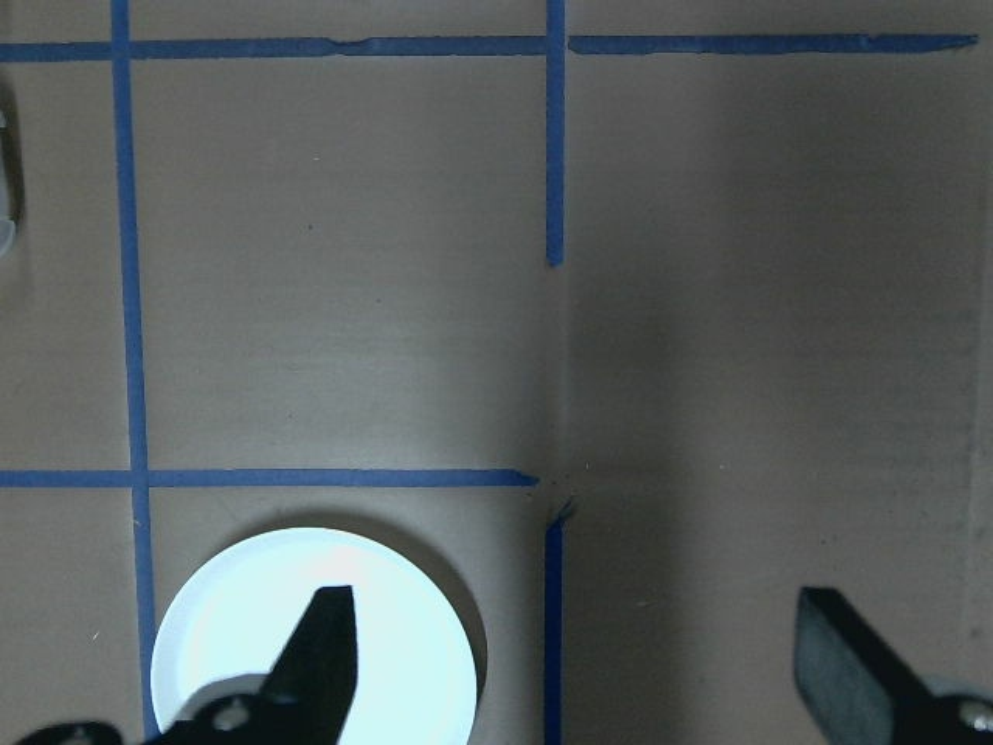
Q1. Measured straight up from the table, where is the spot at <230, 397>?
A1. approx. 0 millimetres

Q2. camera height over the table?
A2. approx. 400 millimetres

